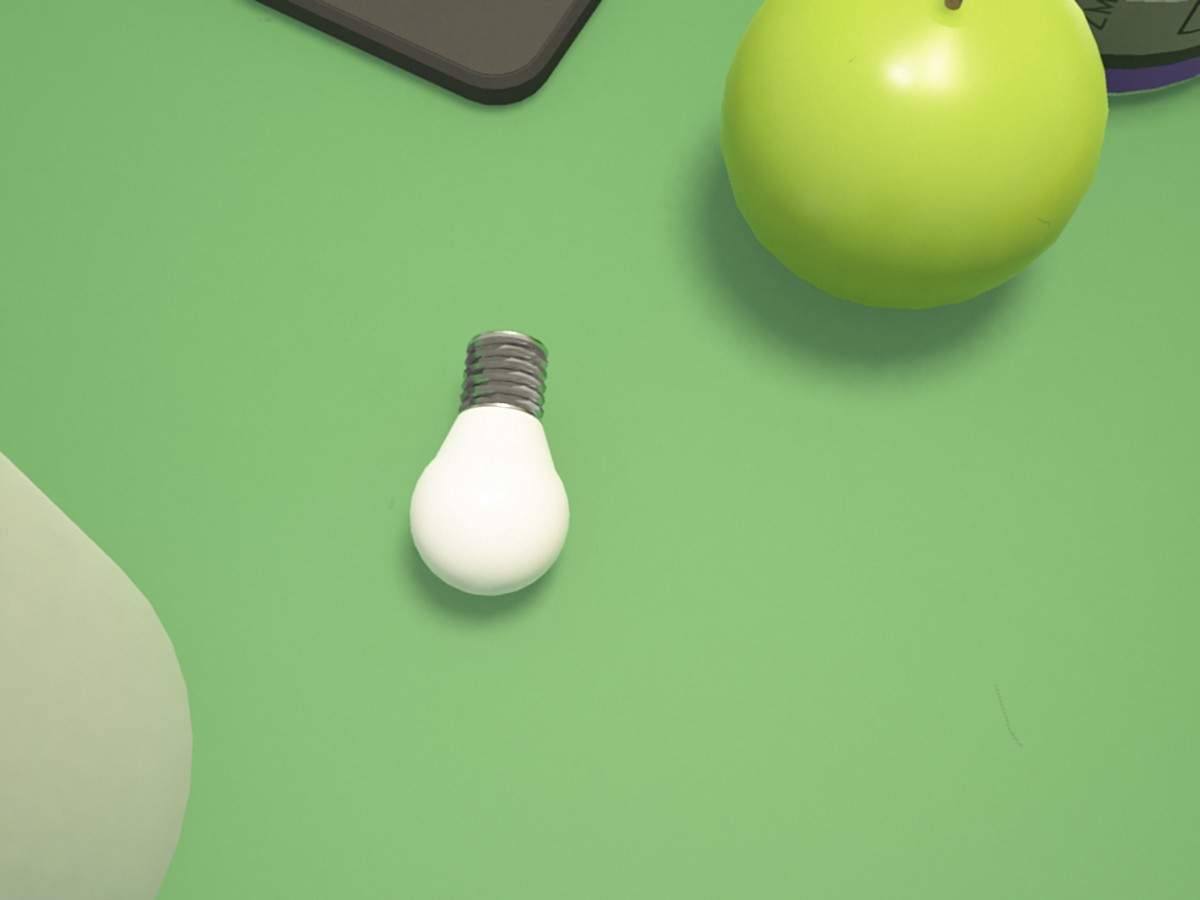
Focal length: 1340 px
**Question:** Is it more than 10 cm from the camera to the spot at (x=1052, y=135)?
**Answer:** yes

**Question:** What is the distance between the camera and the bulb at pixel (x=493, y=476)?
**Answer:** 20.1 cm

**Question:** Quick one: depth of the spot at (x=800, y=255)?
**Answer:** 21.5 cm

